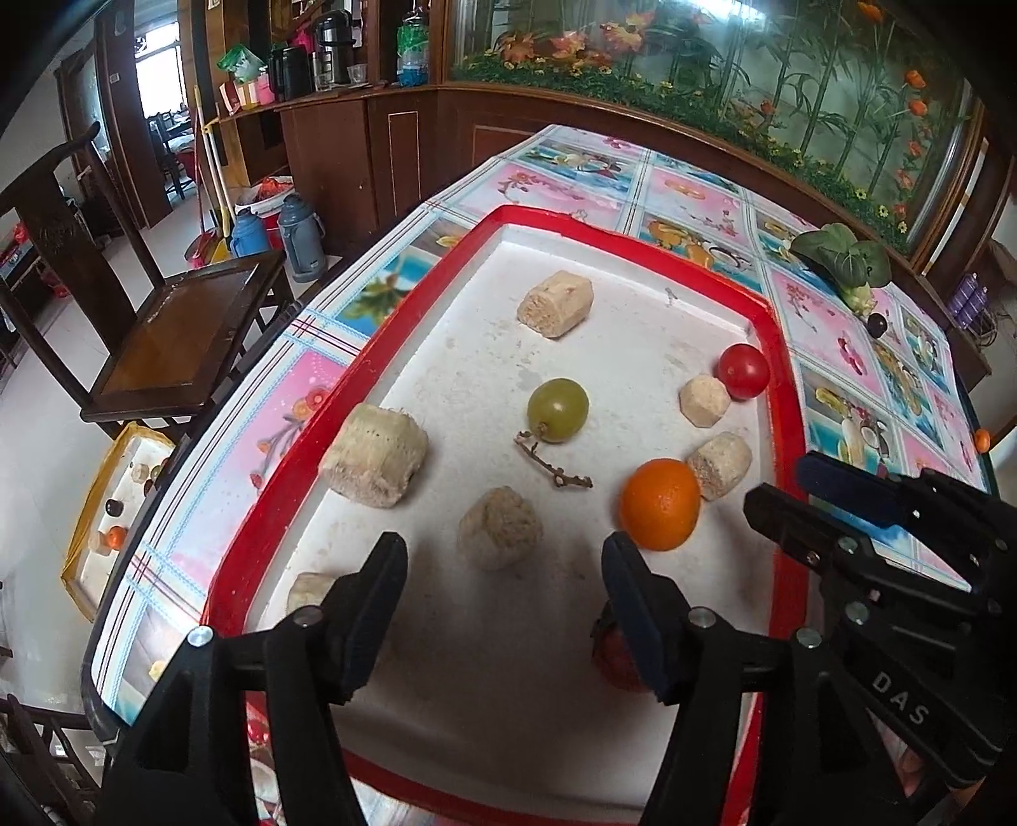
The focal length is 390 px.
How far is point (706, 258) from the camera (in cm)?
28.4
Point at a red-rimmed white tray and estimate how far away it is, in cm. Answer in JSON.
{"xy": [485, 712], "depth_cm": 11.0}
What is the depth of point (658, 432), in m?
0.177
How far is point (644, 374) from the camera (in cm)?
19.6
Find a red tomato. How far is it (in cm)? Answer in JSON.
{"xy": [743, 371], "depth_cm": 17.7}
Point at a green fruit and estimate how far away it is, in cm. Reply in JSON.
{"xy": [559, 405], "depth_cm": 15.4}
